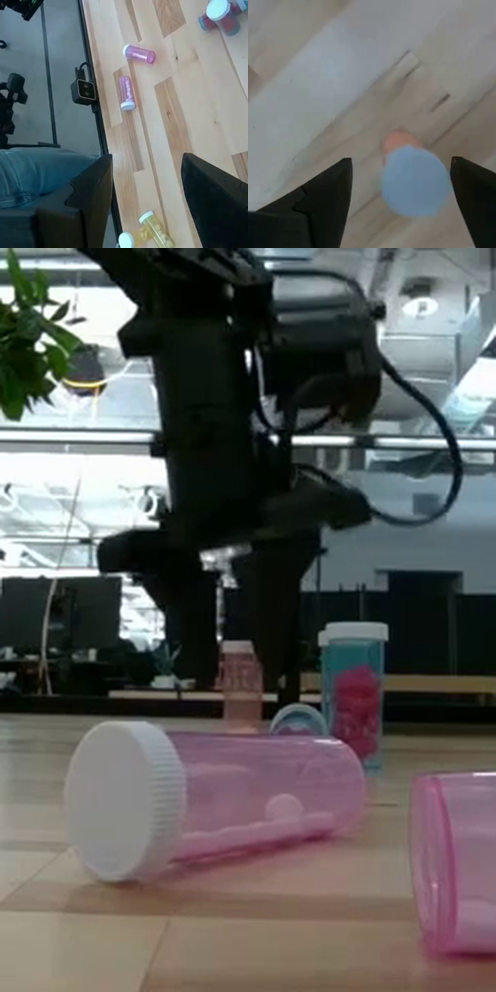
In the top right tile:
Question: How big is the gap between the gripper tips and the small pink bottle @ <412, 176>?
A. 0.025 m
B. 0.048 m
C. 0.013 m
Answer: A. 0.025 m

